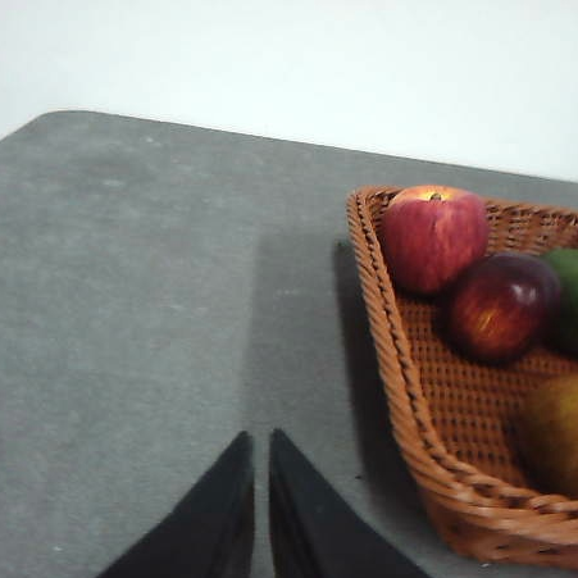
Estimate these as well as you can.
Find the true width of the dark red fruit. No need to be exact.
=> 68 millimetres
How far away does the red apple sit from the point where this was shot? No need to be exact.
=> 362 millimetres
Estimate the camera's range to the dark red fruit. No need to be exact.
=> 318 millimetres
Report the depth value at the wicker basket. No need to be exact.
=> 218 millimetres
